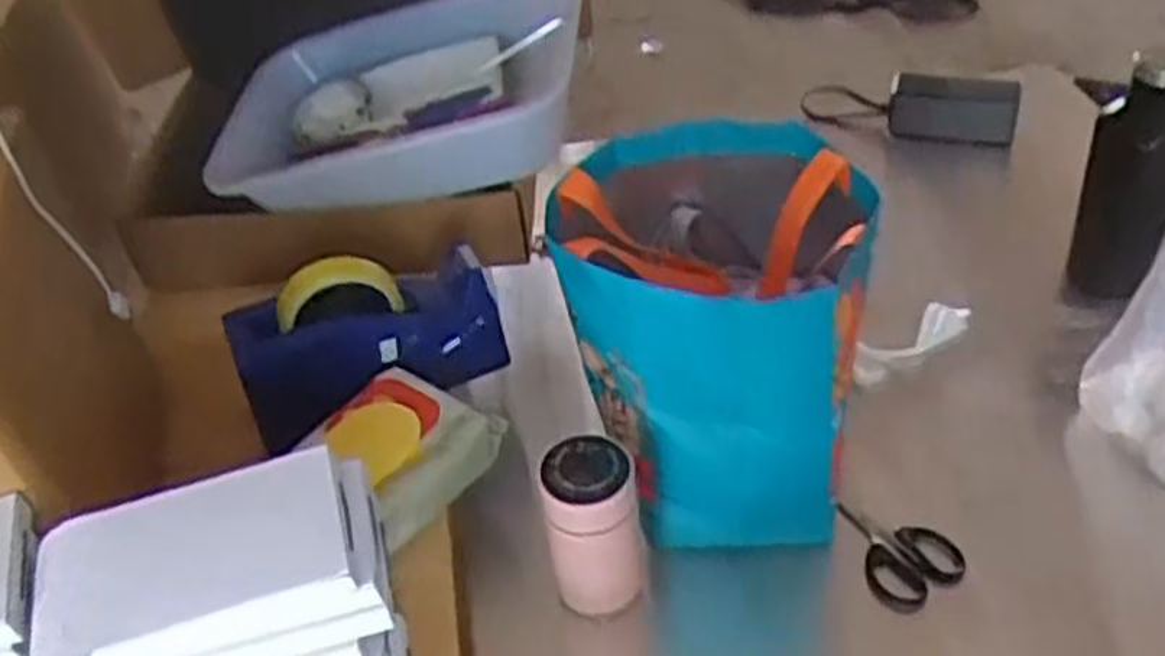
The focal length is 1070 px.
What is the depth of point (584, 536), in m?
0.70
